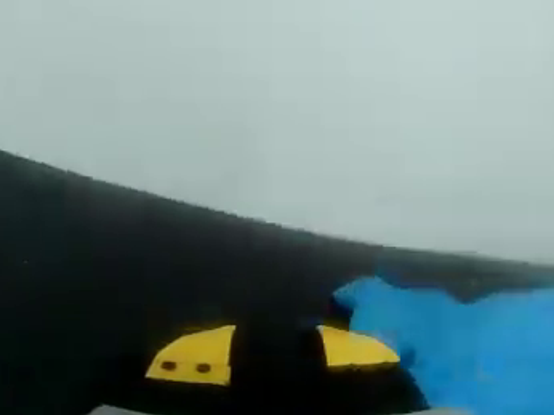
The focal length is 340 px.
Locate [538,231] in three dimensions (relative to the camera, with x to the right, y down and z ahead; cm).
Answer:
(36.8, 4.4, 37.3)

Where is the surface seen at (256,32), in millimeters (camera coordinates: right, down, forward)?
(-17, -148, 261)

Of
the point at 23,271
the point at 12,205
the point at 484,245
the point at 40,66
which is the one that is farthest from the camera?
the point at 484,245

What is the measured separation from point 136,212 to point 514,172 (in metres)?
0.407

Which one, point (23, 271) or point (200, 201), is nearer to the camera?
point (23, 271)

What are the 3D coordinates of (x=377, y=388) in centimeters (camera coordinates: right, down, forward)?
(2.5, 4.7, 7.6)

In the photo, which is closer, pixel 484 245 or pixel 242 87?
pixel 242 87

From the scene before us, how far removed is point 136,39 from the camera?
254mm

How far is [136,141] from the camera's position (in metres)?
0.292

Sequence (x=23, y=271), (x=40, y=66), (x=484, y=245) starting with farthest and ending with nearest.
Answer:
(x=484, y=245) → (x=40, y=66) → (x=23, y=271)

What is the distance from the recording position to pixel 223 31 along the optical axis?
0.259 meters

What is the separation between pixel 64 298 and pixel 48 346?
0.113 feet

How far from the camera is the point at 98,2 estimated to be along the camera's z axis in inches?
9.26

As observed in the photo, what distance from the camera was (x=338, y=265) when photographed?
0.267 metres

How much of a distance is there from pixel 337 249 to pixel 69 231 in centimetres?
21.4

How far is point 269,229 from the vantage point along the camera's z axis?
0.294 metres

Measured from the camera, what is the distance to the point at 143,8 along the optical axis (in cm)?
24.3

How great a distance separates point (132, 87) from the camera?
272 millimetres

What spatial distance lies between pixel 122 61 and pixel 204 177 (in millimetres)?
133

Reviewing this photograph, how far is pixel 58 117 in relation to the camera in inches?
10.81

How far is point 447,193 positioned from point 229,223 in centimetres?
23.3

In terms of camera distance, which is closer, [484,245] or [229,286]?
[229,286]

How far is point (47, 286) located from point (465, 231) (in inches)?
15.89
